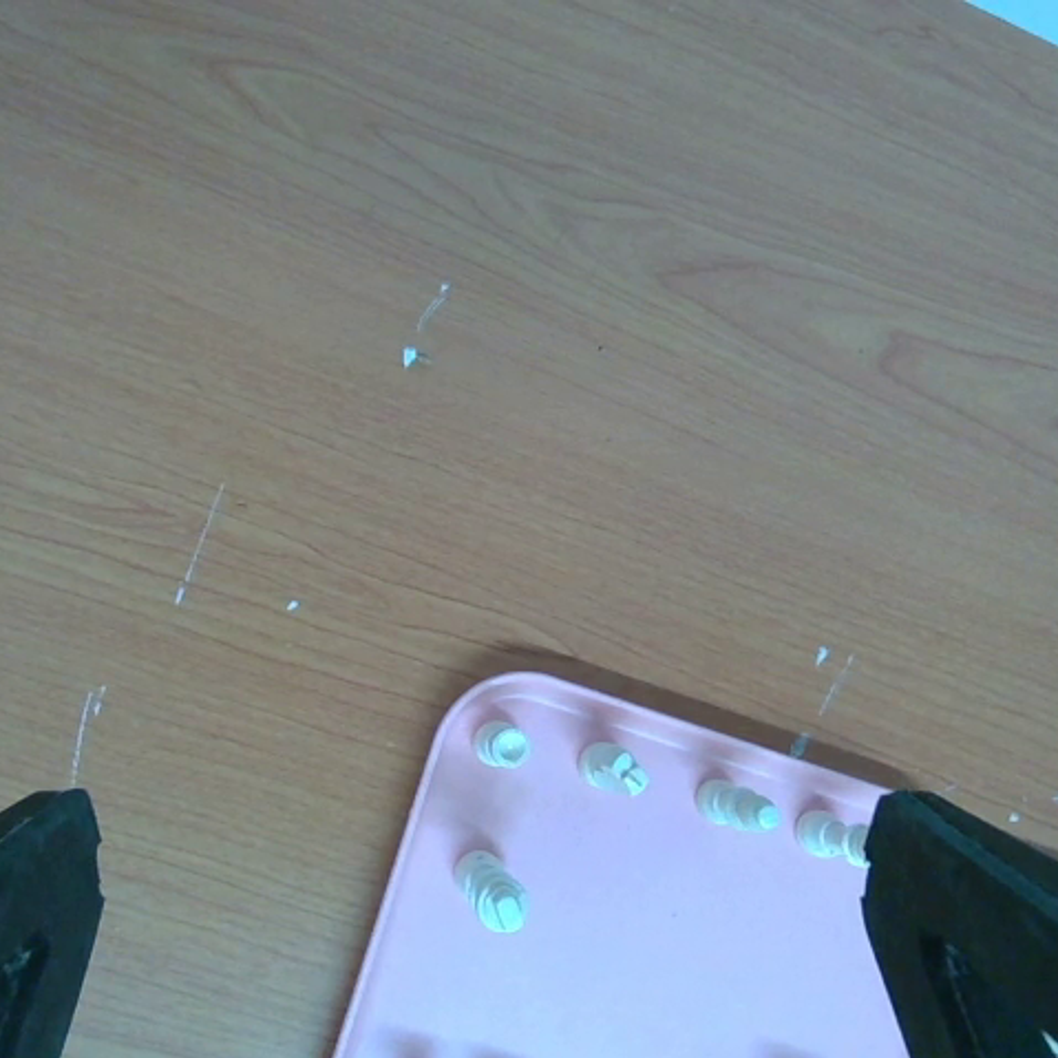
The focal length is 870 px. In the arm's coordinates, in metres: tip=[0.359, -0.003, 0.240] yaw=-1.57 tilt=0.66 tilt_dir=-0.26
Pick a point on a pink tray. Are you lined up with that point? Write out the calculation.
Pink tray: at (685, 937)
Going straight down, the gripper lands at: (362, 753)
Error right in the image ≈ 0.121 m
Error up in the image ≈ -0.068 m
Image right, in the arm's axes = (cos(yaw), sin(yaw)) = (cos(-1.57), sin(-1.57)) = (0.001, -1.000)
Image up, in the arm's axes = (-sin(yaw), cos(yaw)) = (1.000, 0.001)
Move = error right × image right + error up × image up = 0.121 × (0.001, -1.000) + (-0.068) × (1.000, 0.001) = (-0.068, -0.121) m
Target = tip + move = (0.359, -0.003) + (-0.068, -0.121) = (0.291, -0.124) m
Distance to move = √((-0.068)² + (-0.121)²) = 0.139 m
Lined up (within 0.02 m)? 0.139 ≥ 0.02, so no
